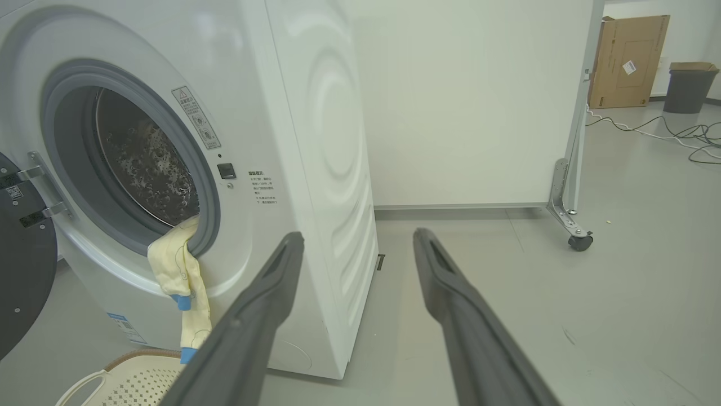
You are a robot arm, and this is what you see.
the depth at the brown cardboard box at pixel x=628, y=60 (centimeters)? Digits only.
199.7
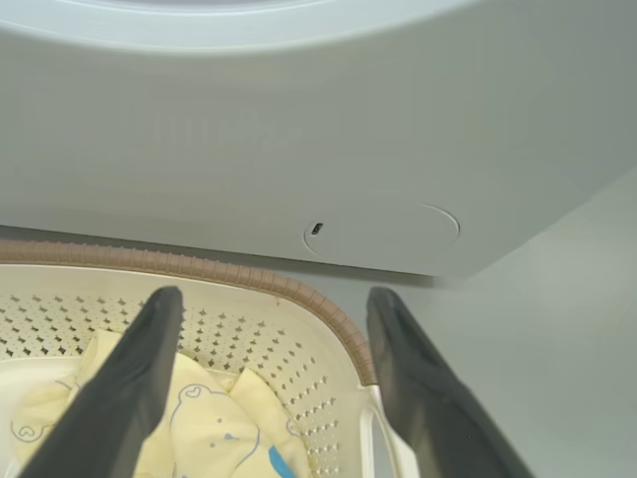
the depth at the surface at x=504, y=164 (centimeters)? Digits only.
28.2
